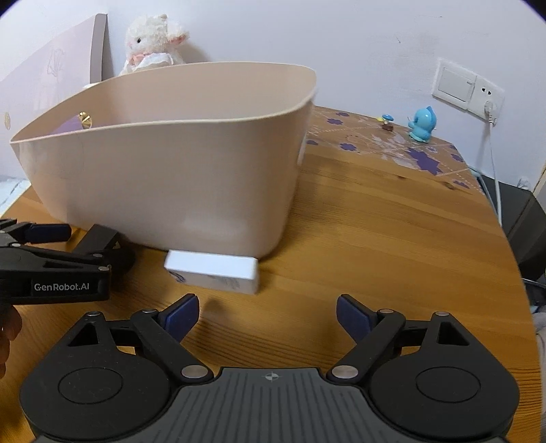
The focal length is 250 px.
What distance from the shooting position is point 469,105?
13.84 inches

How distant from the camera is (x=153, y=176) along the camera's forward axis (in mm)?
128

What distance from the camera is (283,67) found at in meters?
0.23

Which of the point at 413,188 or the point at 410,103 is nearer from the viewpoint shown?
the point at 413,188

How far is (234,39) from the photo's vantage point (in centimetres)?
40.4

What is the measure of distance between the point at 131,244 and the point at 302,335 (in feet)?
0.54

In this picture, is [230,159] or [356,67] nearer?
[230,159]

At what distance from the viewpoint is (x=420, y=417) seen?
0.04m

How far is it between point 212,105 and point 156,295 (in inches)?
9.29

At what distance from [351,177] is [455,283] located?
0.558ft

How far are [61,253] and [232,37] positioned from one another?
0.51 metres

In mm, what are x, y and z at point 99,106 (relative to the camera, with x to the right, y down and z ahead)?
(-243, -188, 260)

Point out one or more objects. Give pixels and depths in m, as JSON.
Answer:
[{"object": "plush lamb", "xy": [154, 41], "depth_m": 0.340}, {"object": "blue figurine", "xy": [423, 124], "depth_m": 0.371}, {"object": "white box", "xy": [212, 273], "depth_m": 0.157}, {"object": "patterned mat", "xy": [392, 147], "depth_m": 0.363}, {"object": "small mushroom toy", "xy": [387, 122], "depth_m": 0.409}, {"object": "gold knob", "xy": [86, 121], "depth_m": 0.250}]

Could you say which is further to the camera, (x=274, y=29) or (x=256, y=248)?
(x=274, y=29)

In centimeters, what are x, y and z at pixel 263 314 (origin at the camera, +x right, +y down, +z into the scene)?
(-0.6, 5.1, 17.0)

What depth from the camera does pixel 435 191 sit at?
0.29m

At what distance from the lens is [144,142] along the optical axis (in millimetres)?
110

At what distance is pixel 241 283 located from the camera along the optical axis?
0.16m
